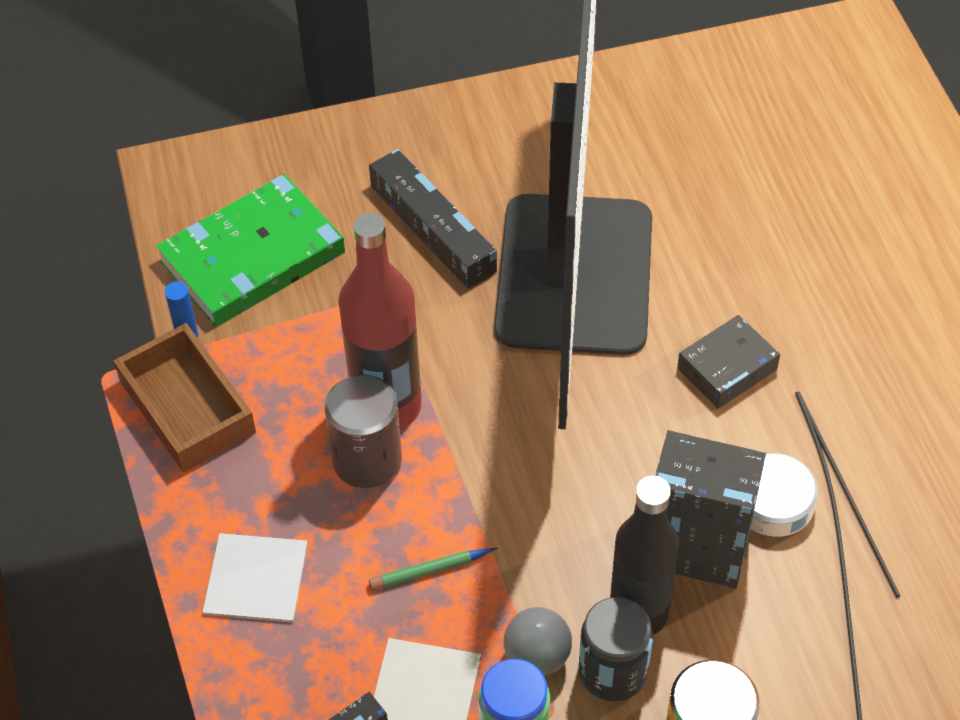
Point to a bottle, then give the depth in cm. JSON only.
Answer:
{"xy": [647, 553], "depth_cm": 169.2}

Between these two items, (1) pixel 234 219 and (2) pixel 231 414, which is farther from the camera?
(1) pixel 234 219

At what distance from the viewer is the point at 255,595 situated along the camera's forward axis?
6.043 feet

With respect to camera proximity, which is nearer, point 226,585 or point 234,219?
point 226,585

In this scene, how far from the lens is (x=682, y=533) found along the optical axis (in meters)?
1.789

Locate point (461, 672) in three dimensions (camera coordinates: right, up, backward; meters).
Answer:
(-0.018, -0.306, -1.790)

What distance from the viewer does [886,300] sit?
6.744 ft

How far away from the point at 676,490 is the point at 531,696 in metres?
0.243

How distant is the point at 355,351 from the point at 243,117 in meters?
1.653

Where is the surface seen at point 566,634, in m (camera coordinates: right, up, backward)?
(0.083, -0.264, -1.760)

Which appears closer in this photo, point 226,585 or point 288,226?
point 226,585

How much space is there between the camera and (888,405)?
1.973m

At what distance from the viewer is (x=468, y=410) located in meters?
1.977

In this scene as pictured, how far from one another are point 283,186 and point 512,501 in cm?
48.9

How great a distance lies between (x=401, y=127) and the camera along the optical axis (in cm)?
221.9

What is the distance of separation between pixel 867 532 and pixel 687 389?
9.89 inches

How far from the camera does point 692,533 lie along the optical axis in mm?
1784

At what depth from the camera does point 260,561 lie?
1865 millimetres
